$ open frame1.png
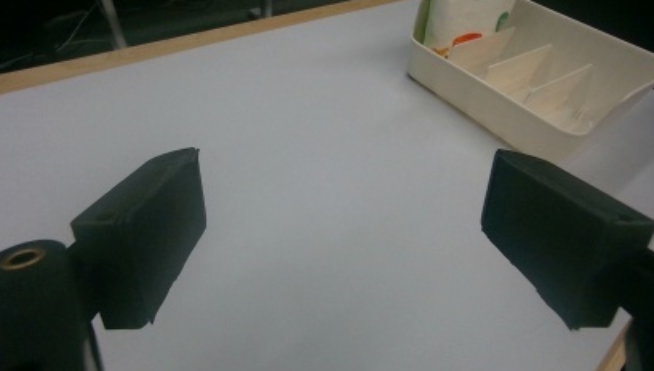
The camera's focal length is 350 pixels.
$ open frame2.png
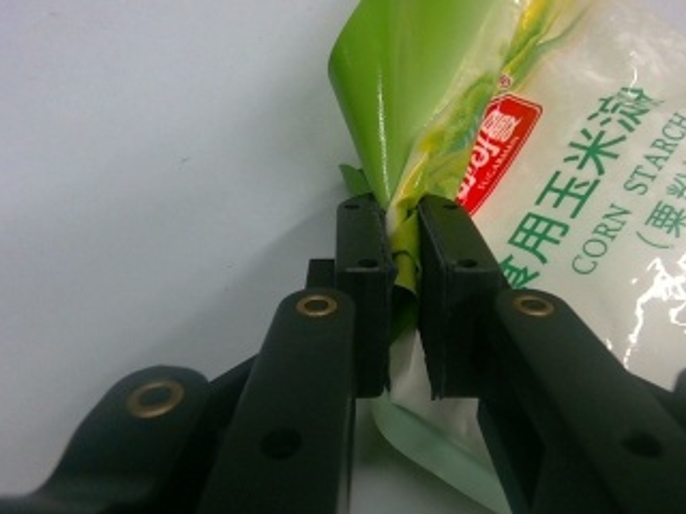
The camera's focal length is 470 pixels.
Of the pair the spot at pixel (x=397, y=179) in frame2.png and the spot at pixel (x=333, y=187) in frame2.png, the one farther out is the spot at pixel (x=333, y=187) in frame2.png.
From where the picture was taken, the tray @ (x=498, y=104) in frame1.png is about 357 mm away.
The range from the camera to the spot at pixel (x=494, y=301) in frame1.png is 255 mm.
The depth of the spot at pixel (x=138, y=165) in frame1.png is 303 mm.
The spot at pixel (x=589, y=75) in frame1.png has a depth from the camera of 394 mm.
